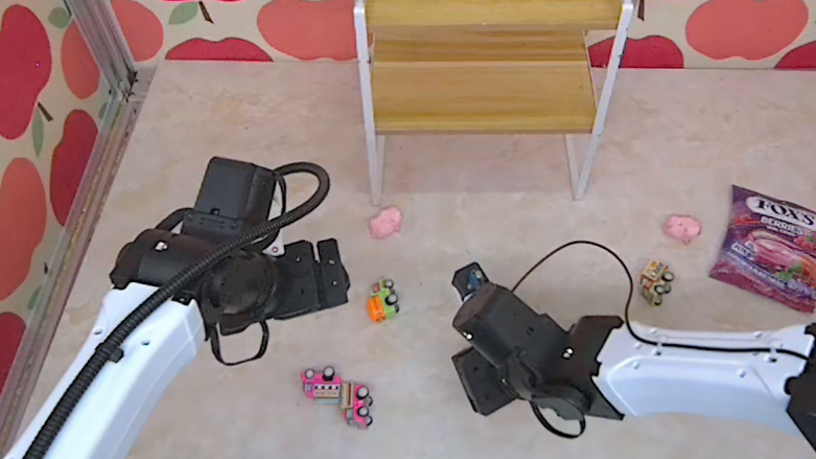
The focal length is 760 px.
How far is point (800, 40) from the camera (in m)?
1.226
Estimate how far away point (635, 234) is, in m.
1.046
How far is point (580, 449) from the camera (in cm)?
87.0
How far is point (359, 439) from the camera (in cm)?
86.7
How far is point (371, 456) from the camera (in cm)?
85.7
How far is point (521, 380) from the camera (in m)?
0.725
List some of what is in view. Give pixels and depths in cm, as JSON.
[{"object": "wooden two-tier shelf", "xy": [470, 25], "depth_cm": 81.9}, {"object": "pink pig toy near shelf", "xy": [386, 225], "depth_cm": 102.9}, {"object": "orange green toy car", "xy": [382, 303], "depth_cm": 95.2}, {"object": "pink green toy truck", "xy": [356, 398], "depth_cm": 87.4}, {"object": "purple candy bag", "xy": [770, 247], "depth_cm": 99.8}, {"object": "multicolour toy car", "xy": [655, 279], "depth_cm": 97.0}]
